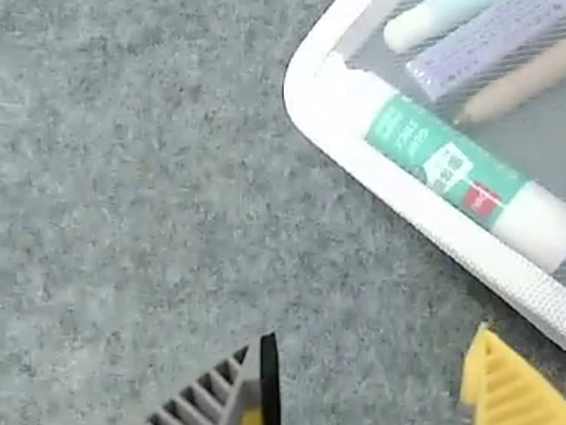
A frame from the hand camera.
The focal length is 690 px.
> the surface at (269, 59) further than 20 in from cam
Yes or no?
No
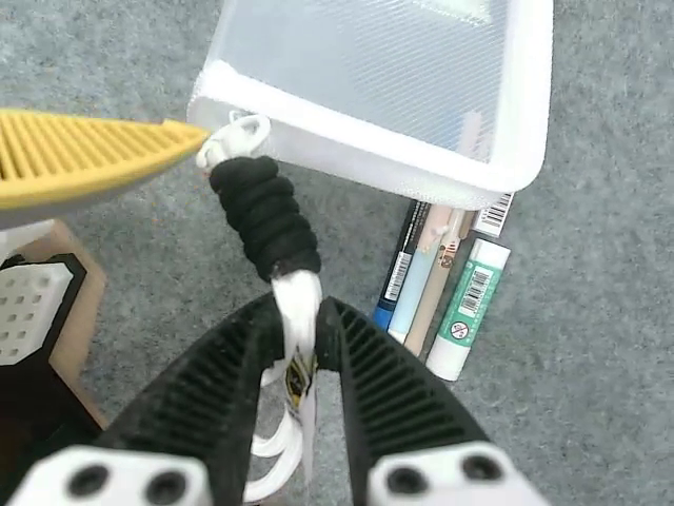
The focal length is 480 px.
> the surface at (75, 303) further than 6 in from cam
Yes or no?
Yes
